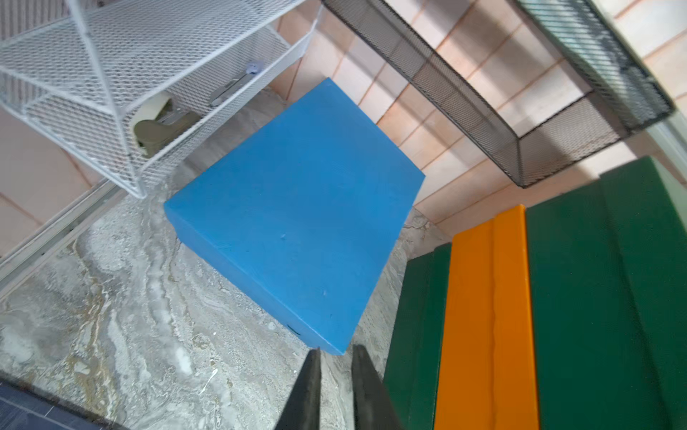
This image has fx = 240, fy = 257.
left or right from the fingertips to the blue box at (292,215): Left.
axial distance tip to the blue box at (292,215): 21.1 cm.
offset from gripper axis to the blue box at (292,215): 5.7 cm left, 4.5 cm down.
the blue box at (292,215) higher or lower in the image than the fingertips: Higher.
